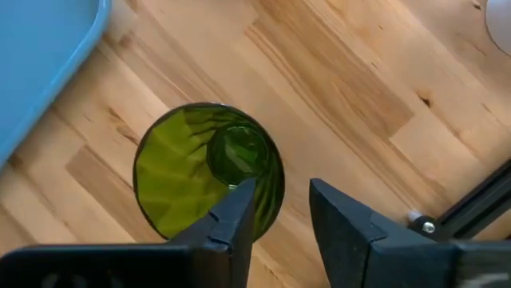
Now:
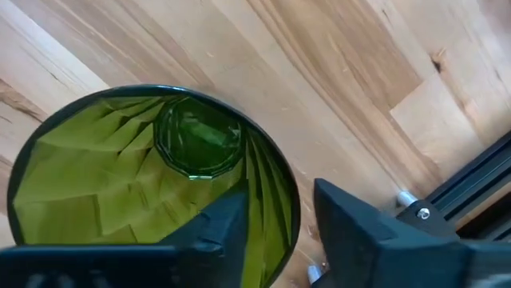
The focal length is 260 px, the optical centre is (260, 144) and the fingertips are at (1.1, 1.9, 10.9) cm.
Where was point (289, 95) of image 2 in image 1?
[305, 127]
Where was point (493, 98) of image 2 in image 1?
[486, 127]
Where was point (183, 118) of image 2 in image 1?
[228, 140]
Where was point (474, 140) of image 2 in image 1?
[477, 165]
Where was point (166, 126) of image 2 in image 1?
[216, 148]
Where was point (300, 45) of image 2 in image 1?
[311, 90]
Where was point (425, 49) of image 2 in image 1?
[413, 89]
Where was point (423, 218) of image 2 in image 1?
[429, 232]
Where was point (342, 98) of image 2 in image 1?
[346, 128]
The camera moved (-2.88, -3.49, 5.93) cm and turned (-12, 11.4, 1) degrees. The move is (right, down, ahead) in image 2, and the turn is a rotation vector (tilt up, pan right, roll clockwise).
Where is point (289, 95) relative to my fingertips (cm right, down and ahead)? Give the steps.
Same point in image 1: (305, 127)
Lens distortion: small
Without the rotation = (305, 127) rotated by (12, -11.4, -1) degrees = (253, 71)
Disparity in x = 253 - 289 = -36 px
Pixels from centre = 253 - 260 = -7 px
Depth = (focal length * move right - pixels from centre * move ahead) / disparity = (260 * (-2.88) - (-7) * 5.93) / (-36) = (-748.8 - (-41.51)) / (-36) = -707.29 / (-36) = 19.6 cm
Right of the camera = (x - centre x) * depth / focal length = (289 - 260) * 19.6 / 260 = 2.2 cm
Down from the camera = (y - centre y) * depth / focal length = (95 - 144) * 19.6 / 260 = -3.7 cm
From the fingertips = (right, down, depth) - fingertips = (2.2, -3.7, 19.6) - (1.1, 1.9, 10.9) = (1.1, -5.6, 8.7) cm
Would closing now pinch that exact spot? no
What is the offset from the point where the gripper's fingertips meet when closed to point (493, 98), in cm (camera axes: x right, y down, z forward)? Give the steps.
Same point in image 1: (486, 127)
Lens distortion: small
Without the rotation = (486, 127) rotated by (12, -11.4, -1) degrees = (413, 74)
Disparity in x = 413 - 493 = -80 px
Pixels from centre = 413 - 260 = 153 px
Depth = (focal length * move right - pixels from centre * move ahead) / disparity = (260 * (-2.88) - 153 * 5.93) / (-80) = (-748.8 - 907.29) / (-80) = -1656.09 / (-80) = 20.7 cm
Right of the camera ≈ 18.8 cm
Down from the camera ≈ -3.8 cm
From the fingertips = (right, down, depth) - fingertips = (18.8, -3.8, 20.7) - (1.1, 1.9, 10.9) = (17.7, -5.7, 9.8) cm
Would closing now pinch that exact spot? no
